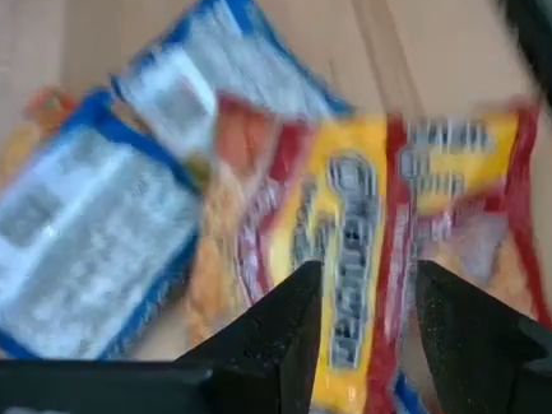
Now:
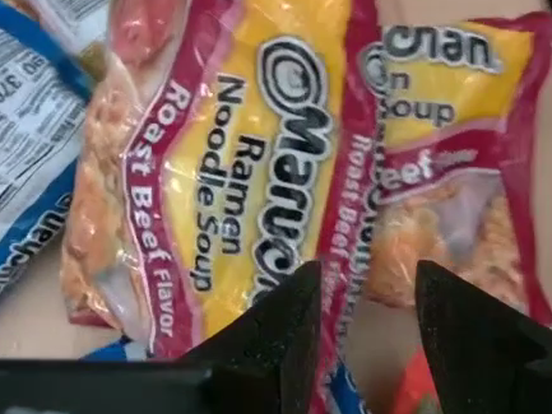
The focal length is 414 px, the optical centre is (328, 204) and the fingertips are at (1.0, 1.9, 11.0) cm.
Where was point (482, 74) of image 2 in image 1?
[483, 147]
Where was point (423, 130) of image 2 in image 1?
[444, 196]
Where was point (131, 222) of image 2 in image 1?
[244, 277]
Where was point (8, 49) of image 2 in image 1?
[140, 161]
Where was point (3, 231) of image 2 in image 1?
[142, 292]
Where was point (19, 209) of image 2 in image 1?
[153, 275]
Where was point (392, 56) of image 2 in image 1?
[416, 144]
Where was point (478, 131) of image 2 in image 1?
[485, 189]
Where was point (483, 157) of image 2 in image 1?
[490, 206]
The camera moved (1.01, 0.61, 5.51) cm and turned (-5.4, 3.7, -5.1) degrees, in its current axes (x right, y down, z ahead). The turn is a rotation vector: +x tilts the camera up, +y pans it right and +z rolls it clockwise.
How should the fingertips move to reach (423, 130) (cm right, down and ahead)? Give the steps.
In image 1: (444, 196)
Lens distortion: small
With the camera's turn undone = (444, 196) rotated by (5.4, -3.7, 5.1) degrees = (418, 166)
Disparity in y = 166 − 130 = 36 px
Pixels from centre = 166 − 204 = -38 px
Depth = (focal length × move down − pixels from centre × move ahead) / disparity = (414 × 0.61 − (-38) × 5.51) / 36 = (252.54 − (-209.38)) / 36 = 461.92 / 36 = 12.8 cm
Right of the camera = (x − centre x) × depth / focal length = (423 − 328) × 12.8 / 414 = 2.9 cm
Down from the camera = (y − centre y) × depth / focal length = (130 − 204) × 12.8 / 414 = -2.3 cm
From the fingertips = (right, down, depth) − fingertips = (2.9, -2.3, 12.8) − (1.0, 1.9, 11.0) = (1.9, -4.2, 1.8) cm
Would the fingertips close on that exact spot? no
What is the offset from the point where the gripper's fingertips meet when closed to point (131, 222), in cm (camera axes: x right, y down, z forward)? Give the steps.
In image 1: (244, 277)
Lens distortion: small
With the camera's turn undone = (244, 277) rotated by (5.4, -3.7, 5.1) degrees = (212, 229)
Disparity in x = 212 − 131 = 81 px
Pixels from centre = 212 − 328 = -116 px
Depth = (focal length × move right − pixels from centre × move ahead) / disparity = (414 × 1.01 − (-116) × 5.51) / 81 = (418.14 − (-639.16)) / 81 = 1057.3 / 81 = 13.1 cm
Right of the camera = (x − centre x) × depth / focal length = (131 − 328) × 13.1 / 414 = -6.2 cm
Down from the camera = (y − centre y) × depth / focal length = (222 − 204) × 13.1 / 414 = 0.6 cm
From the fingertips = (right, down, depth) − fingertips = (-6.2, 0.6, 13.1) − (1.0, 1.9, 11.0) = (-7.2, -1.3, 2.1) cm
Would the fingertips close on that exact spot? no
